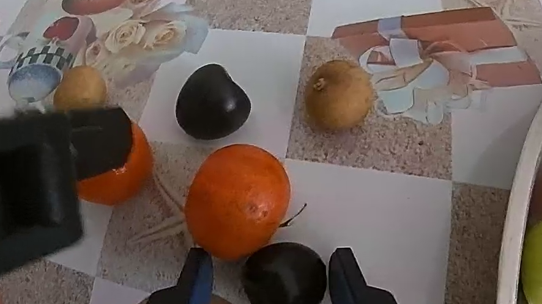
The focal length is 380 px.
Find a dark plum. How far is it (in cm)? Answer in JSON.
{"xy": [285, 282], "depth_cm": 10.7}
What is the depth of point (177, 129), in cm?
15.3
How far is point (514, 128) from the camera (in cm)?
13.6
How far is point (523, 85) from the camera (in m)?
0.143
